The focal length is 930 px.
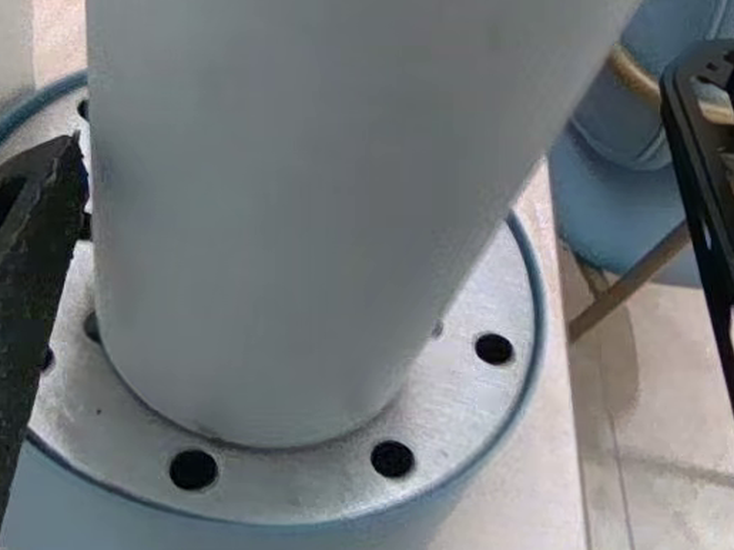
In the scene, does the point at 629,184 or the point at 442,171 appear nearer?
the point at 442,171

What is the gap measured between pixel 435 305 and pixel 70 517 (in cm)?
7.3

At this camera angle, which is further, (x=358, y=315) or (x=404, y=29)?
(x=358, y=315)

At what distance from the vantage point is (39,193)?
11.6cm

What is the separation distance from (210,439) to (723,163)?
1.000 ft

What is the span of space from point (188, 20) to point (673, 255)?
680 mm

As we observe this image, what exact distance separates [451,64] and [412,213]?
0.024m

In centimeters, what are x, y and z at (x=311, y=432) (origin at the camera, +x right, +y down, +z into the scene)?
(-0.9, 2.5, 15.5)

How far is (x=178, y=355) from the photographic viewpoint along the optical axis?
14.1 cm

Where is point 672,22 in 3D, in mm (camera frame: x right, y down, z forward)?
(208, -173, 627)

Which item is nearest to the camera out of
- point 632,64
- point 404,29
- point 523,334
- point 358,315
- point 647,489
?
point 404,29

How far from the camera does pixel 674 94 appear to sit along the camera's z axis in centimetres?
42.4

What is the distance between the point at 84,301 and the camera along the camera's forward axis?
0.168 metres

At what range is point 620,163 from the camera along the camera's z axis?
724mm

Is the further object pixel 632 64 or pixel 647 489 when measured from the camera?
pixel 647 489

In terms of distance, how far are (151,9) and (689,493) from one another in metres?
1.045

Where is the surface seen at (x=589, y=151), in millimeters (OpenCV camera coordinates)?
(178, -100, 743)

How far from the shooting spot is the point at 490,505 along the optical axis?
0.214 m

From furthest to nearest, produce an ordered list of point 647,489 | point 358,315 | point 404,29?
point 647,489, point 358,315, point 404,29

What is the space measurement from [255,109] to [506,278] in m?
0.102

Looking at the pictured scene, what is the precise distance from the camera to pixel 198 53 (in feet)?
0.325

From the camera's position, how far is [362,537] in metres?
0.160

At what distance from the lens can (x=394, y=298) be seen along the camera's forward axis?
130 millimetres
